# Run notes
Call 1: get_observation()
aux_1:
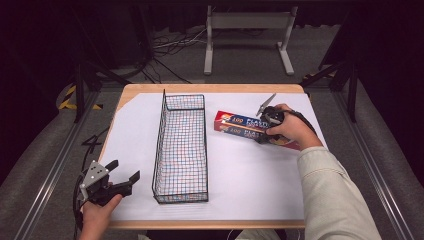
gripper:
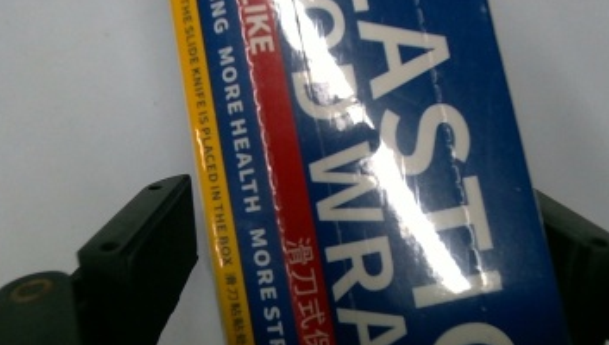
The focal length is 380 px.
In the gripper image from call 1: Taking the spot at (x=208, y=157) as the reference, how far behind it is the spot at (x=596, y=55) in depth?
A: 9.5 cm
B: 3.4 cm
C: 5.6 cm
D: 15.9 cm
C
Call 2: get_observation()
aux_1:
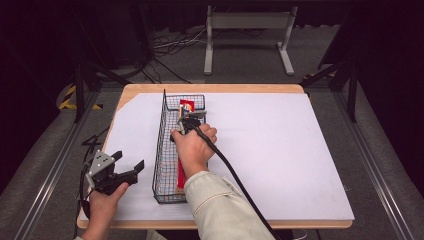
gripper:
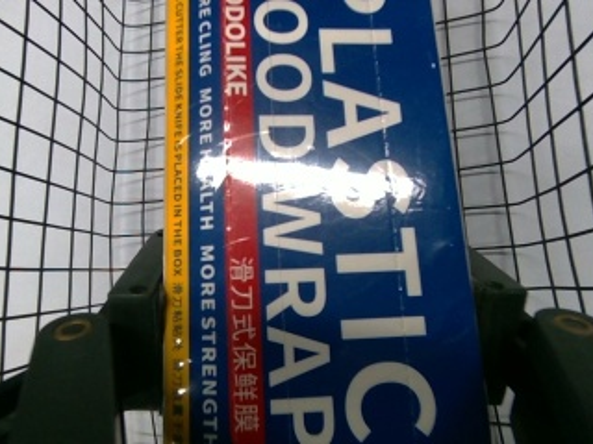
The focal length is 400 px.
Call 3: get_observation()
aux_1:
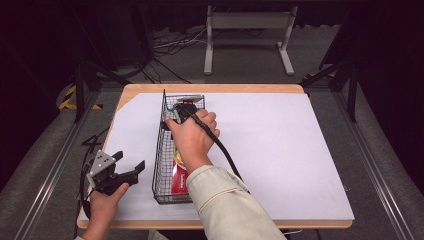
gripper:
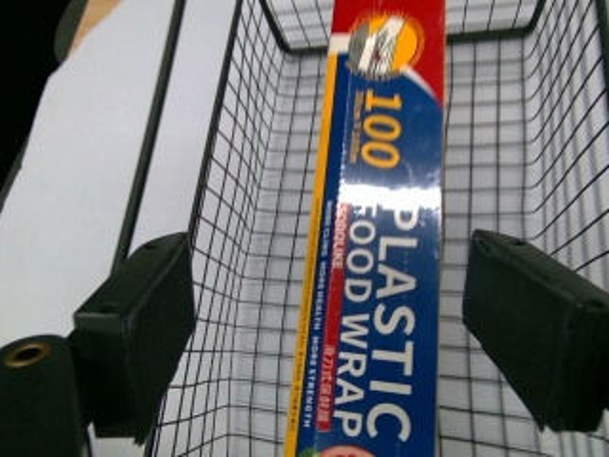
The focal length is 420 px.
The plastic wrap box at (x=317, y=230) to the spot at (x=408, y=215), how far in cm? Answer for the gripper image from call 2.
1.4 cm
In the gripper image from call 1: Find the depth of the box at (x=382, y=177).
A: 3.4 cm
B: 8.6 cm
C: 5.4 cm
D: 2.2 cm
C
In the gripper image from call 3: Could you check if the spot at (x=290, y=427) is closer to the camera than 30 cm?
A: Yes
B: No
A
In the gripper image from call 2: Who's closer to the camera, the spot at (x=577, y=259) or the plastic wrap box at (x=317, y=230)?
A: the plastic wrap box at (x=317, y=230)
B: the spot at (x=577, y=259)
A
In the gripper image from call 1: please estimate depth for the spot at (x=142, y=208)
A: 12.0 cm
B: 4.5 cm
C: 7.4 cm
C
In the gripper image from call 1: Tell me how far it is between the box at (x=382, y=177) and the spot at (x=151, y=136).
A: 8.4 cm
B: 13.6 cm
A
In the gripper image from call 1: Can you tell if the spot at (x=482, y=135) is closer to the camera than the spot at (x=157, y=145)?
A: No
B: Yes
B
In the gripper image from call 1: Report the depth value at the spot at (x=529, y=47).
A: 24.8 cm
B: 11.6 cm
B
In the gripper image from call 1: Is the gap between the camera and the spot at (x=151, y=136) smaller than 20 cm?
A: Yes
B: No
A
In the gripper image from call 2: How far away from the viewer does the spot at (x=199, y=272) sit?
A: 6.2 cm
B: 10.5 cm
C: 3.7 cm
A
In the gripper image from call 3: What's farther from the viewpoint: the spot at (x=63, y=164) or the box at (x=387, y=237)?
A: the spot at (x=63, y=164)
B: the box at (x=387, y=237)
A
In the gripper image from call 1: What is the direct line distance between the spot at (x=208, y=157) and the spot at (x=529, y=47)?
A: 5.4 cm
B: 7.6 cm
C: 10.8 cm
C
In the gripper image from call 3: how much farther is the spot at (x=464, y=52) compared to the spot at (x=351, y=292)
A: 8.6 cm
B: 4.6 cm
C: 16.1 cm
A
